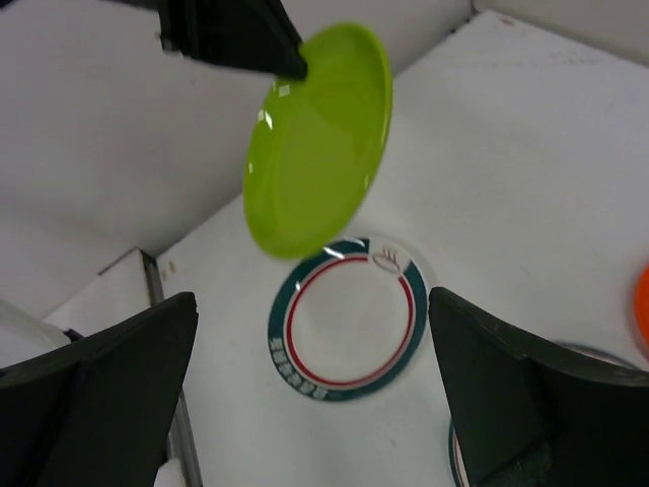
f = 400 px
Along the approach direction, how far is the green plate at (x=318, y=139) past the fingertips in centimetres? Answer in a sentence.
Counting only the direction the gripper points, the green plate at (x=318, y=139) is ahead of the jaw tips by 14 cm.
